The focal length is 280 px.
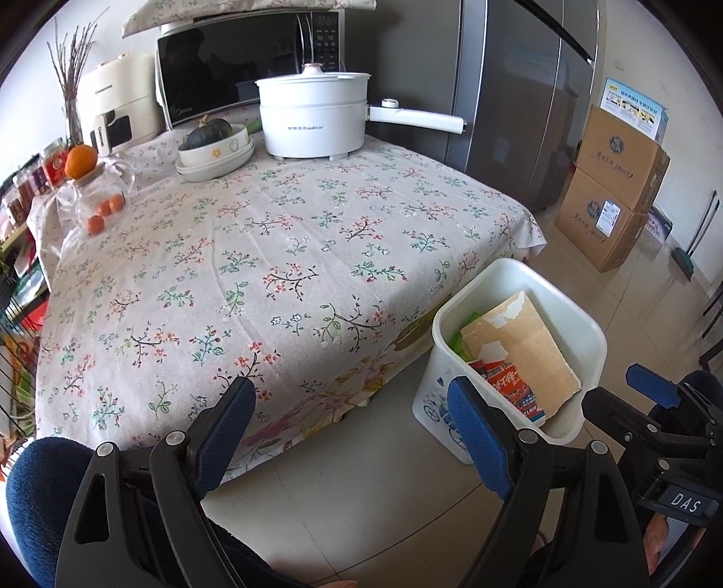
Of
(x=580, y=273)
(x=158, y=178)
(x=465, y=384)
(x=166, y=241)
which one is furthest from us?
(x=580, y=273)

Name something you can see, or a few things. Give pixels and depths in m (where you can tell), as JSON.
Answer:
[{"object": "floral cloth", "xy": [294, 272], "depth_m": 0.286}, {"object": "grey fridge", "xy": [519, 91]}, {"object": "white electric pot", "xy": [312, 118], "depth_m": 0.425}, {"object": "white trash bin", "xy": [435, 389], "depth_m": 0.363}, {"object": "squash", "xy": [205, 134], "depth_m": 0.418}, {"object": "microwave", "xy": [226, 68]}]

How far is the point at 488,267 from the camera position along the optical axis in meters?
0.370

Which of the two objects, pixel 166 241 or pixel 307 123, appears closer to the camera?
pixel 166 241

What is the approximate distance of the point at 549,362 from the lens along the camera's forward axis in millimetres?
307

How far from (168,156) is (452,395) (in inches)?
31.01

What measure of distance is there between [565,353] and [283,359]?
0.423 meters

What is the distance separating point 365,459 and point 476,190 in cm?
51.7

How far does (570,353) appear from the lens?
0.340 metres

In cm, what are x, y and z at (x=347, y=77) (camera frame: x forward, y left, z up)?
(37.0, 1.1, 40.3)

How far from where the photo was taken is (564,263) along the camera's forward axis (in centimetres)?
84.3

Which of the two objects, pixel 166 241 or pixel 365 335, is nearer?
pixel 365 335

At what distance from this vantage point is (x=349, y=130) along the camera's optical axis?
474 millimetres

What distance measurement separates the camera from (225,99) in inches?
19.38

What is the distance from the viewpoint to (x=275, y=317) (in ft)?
0.820

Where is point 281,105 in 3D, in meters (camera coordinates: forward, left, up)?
(0.409, 0.135, 0.375)

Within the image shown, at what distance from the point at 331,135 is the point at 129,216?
0.439m

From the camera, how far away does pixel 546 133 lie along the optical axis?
674 millimetres
